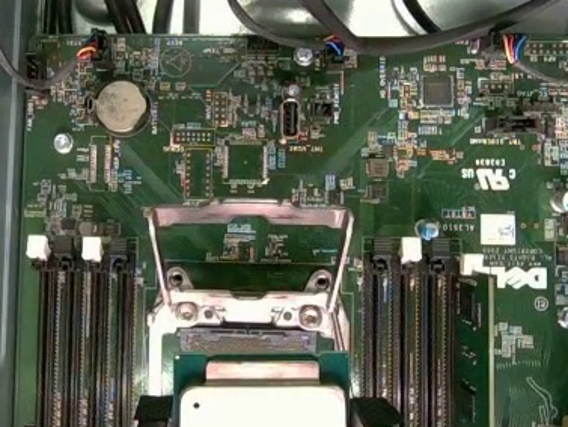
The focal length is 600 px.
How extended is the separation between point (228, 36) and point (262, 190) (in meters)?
0.062

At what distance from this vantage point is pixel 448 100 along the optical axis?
23.6 cm

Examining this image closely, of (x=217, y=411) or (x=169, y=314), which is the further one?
(x=169, y=314)

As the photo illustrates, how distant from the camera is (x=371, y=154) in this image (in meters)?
0.234

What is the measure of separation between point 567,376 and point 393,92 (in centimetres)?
12.4

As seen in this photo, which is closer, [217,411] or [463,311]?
[217,411]

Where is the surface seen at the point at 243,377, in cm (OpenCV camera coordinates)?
(-1.1, 4.1, 15.2)

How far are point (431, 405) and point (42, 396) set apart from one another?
147mm

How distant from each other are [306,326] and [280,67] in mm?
100

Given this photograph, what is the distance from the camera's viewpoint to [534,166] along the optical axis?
0.238 m

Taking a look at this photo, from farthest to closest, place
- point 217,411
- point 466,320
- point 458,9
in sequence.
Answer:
point 458,9 > point 466,320 > point 217,411

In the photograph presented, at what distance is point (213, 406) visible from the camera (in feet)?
0.482

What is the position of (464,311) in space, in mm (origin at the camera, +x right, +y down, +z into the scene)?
(63, 34, 222)

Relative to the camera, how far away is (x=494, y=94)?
0.237 meters

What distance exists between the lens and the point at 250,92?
0.760 feet

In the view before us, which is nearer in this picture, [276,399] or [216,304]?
[276,399]

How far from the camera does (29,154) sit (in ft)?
0.744

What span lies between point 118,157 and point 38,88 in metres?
0.040

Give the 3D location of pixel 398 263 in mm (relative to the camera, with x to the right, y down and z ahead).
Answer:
(42, 18, 229)

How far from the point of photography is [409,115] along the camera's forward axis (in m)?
0.236

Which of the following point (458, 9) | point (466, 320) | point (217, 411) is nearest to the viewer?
point (217, 411)

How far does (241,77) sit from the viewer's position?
0.231 meters

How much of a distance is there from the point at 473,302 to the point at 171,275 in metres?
0.109
